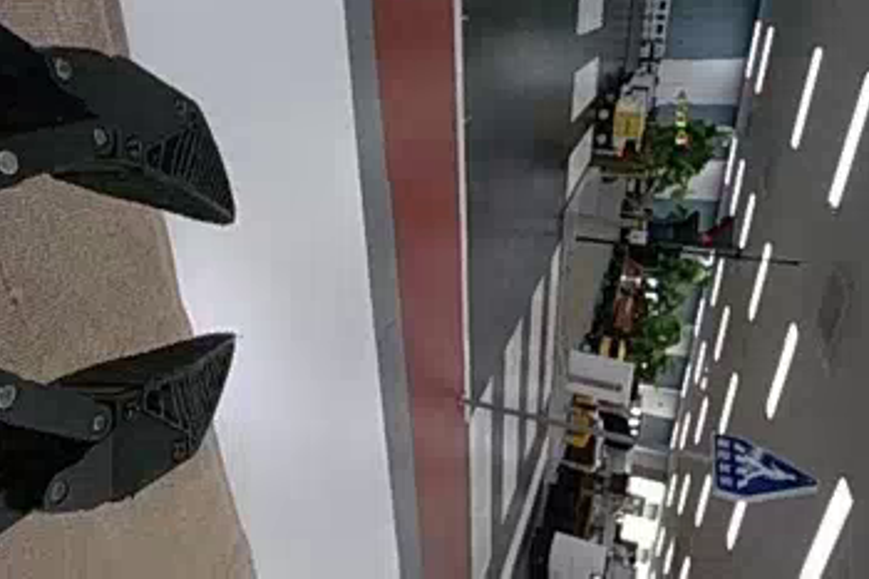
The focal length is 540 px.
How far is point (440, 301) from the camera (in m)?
3.046
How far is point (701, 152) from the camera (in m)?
8.473
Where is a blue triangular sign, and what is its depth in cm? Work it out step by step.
Pixel: (758, 478)
Opposite edges: (713, 468), (795, 468)
Size in pixels = 795 - 713 = 82 px
Physical size ≈ 43.4 cm
Distance = focal length × physical size / size in pixels = 540 × 43.4 / 82 = 285.8 cm
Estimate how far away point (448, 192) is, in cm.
292.5
